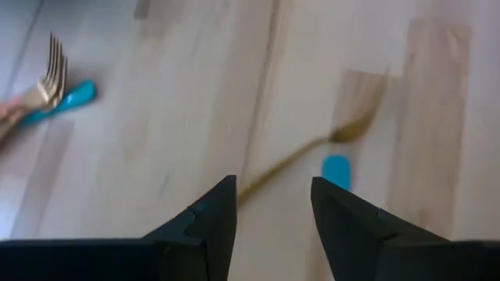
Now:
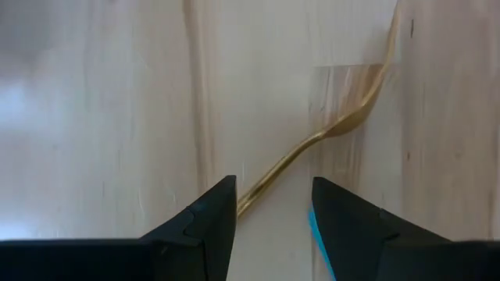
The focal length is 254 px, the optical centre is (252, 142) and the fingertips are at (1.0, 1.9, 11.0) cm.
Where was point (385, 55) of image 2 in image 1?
[391, 73]
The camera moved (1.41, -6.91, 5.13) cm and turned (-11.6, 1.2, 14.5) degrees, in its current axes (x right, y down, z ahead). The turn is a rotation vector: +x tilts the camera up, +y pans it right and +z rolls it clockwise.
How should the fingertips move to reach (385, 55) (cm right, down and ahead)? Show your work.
Match in image 1: (391, 73)
Lens distortion: small
With the camera's turn undone = (391, 73) rotated by (11.6, -1.2, -14.5) degrees = (367, -21)
Parallax in y = -21 - 55 = -76 px
Pixels from centre = -21 - 142 = -163 px
Depth = (focal length * move down - pixels from centre * move ahead) / parallax = (254 * (-6.91) - (-163) * 5.13) / (-76) = (-1755.14 - (-836.19)) / (-76) = -918.95 / (-76) = 12.1 cm
Right of the camera = (x - centre x) * depth / focal length = (385 - 252) * 12.1 / 254 = 6.3 cm
Down from the camera = (y - centre y) * depth / focal length = (55 - 142) * 12.1 / 254 = -4.1 cm
Offset = (right, down, depth) - fingertips = (6.3, -4.1, 12.1) - (1.0, 1.9, 11.0) = (5.3, -6.0, 1.1) cm
Between the fingers? no
